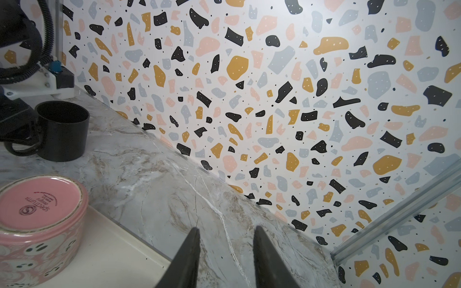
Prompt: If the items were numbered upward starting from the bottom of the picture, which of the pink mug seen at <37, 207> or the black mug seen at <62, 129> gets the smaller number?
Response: the pink mug

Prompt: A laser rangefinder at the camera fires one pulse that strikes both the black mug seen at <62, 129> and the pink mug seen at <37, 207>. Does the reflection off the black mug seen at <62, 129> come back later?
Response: yes

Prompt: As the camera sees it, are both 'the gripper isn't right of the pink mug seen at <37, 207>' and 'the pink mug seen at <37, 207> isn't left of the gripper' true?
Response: no

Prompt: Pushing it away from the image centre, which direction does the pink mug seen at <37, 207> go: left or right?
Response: left

